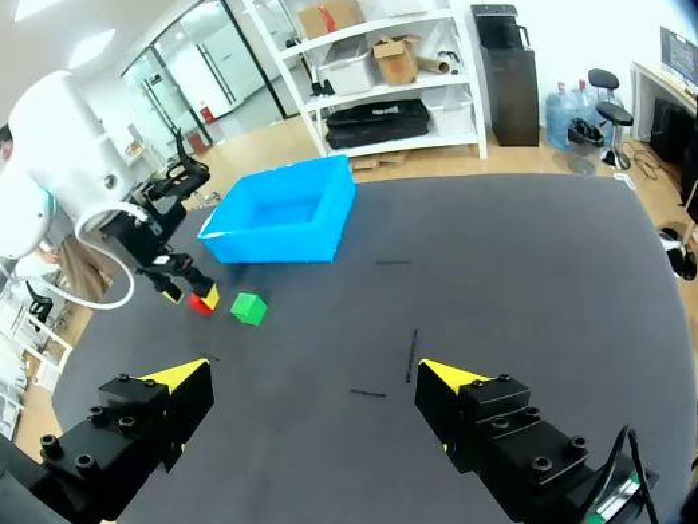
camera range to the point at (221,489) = 0.21 meters.
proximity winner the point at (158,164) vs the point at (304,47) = The point at (304,47).
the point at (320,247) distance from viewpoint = 0.36 meters.
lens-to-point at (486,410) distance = 0.07 meters.
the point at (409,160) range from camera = 1.82 meters.
